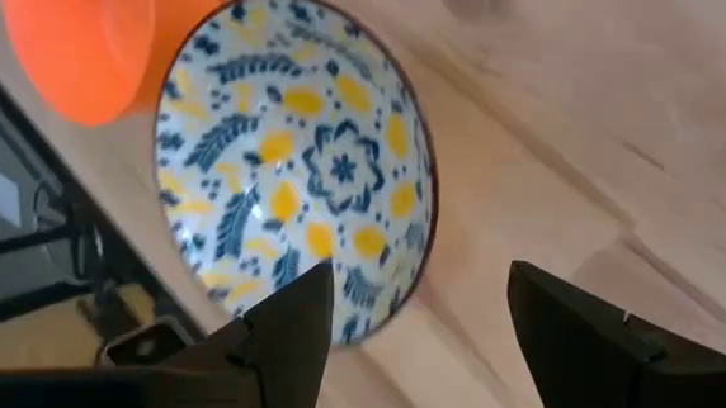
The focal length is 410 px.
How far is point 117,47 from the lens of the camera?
0.242 meters

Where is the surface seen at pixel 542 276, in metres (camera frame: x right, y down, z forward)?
(0.041, 0.017, 0.092)

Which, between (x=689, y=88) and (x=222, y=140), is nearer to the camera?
(x=689, y=88)

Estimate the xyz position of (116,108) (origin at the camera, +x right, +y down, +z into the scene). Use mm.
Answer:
(-122, -48, 212)

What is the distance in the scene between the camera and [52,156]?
0.334 meters

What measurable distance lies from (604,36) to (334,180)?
0.381 feet

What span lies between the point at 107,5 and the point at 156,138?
12.6 centimetres

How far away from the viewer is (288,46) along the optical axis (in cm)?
15.3

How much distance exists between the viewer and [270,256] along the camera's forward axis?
0.186 meters

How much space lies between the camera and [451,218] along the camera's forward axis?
171 mm

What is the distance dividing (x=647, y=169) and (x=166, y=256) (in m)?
0.276

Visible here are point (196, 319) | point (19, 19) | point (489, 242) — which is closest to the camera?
point (489, 242)

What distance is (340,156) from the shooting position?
18.2 centimetres

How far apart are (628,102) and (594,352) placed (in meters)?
0.099

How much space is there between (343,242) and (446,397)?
0.089m

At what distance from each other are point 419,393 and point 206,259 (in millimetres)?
119

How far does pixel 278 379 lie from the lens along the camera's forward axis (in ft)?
0.221

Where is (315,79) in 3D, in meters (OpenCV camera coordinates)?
(-0.019, -0.051, 0.169)

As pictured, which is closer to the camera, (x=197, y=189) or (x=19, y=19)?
(x=197, y=189)

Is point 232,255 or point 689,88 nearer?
point 689,88

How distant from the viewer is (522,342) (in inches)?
3.73

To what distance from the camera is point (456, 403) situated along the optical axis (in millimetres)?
190

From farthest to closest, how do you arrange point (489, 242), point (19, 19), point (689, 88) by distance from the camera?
1. point (19, 19)
2. point (489, 242)
3. point (689, 88)
